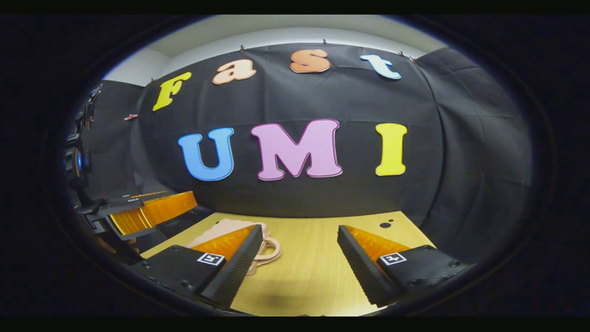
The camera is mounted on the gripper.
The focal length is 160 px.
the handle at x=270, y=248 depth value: 20.9 inches
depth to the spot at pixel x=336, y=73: 23.6 inches
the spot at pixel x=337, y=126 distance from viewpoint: 24.9 inches
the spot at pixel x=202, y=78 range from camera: 24.3 inches
